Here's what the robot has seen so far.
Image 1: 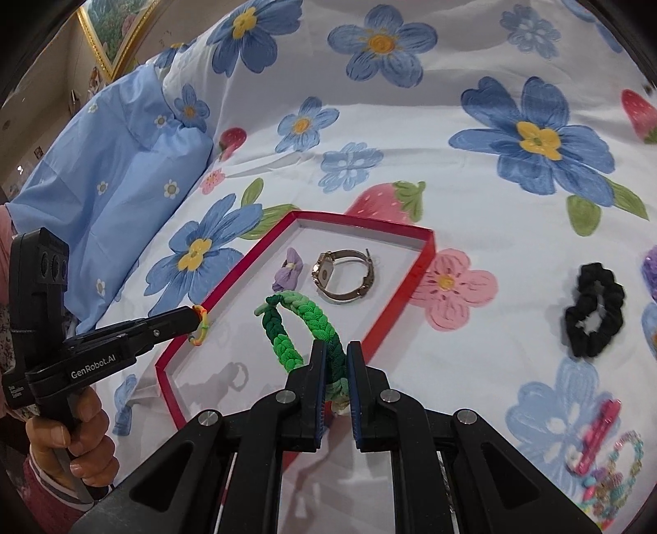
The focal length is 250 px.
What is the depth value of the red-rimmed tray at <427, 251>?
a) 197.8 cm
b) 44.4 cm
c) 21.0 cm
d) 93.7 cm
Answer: c
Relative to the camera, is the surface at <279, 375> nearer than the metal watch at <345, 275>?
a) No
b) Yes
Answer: b
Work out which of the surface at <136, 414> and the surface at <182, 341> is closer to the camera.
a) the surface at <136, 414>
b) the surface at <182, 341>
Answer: a
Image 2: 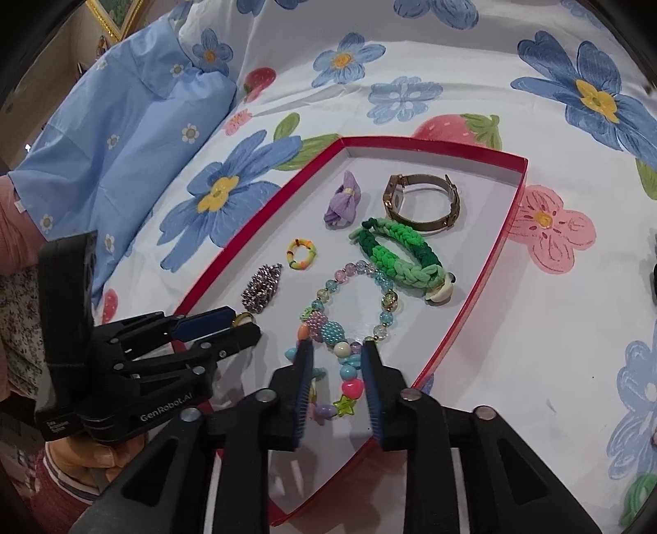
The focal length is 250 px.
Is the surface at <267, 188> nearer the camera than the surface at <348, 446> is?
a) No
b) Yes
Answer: a
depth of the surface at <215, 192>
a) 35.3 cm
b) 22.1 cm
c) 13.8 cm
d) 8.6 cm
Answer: a
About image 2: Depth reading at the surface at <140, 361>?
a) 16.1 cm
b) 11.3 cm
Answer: b
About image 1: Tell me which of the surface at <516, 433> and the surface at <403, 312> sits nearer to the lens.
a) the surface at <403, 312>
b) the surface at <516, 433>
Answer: b
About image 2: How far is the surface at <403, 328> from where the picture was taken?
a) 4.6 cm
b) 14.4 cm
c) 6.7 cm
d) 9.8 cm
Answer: b
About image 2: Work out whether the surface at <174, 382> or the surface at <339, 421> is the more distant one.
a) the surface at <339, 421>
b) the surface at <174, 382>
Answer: a
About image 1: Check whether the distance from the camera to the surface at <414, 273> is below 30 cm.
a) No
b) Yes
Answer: b
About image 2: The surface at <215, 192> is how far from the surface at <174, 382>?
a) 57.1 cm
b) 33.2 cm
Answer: b
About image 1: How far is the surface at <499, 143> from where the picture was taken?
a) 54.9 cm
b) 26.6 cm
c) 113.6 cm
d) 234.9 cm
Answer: b
